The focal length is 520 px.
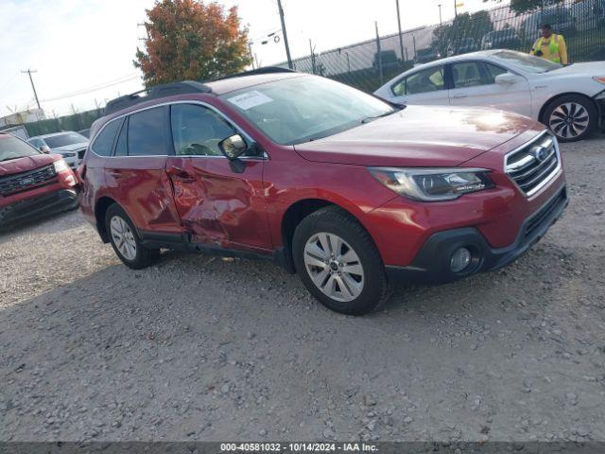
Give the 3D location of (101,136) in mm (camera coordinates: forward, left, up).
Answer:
(5664, 2202, 989)

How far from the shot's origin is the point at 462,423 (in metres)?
2.53

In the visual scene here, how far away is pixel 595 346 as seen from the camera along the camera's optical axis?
9.51 feet

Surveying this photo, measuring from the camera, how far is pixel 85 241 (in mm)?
7566

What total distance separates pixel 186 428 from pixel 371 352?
3.92ft

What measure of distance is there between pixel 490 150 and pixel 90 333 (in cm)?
342

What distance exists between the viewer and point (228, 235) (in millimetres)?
4215

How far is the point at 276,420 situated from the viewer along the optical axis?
281 centimetres

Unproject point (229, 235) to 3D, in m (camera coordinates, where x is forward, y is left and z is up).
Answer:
(4.21, 0.60, -0.07)

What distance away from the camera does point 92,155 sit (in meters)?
5.74

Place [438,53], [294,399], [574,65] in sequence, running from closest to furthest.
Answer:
[294,399] < [574,65] < [438,53]

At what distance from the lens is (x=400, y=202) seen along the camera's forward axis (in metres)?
3.09

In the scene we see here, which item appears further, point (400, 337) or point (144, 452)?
point (400, 337)

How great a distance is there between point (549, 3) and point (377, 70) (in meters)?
7.60

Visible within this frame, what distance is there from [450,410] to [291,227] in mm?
1713

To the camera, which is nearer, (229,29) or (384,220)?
(384,220)

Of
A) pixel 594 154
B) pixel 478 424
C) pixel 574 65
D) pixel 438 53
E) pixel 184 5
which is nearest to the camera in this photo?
pixel 478 424

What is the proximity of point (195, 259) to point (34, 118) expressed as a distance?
54978 millimetres

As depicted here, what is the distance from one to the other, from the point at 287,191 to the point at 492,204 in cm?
134

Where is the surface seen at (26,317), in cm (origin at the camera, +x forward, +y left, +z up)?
(498, 266, -87)

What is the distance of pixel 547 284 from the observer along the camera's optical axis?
364cm

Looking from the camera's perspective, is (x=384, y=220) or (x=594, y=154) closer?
(x=384, y=220)

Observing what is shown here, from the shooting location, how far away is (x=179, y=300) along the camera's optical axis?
4.68 meters
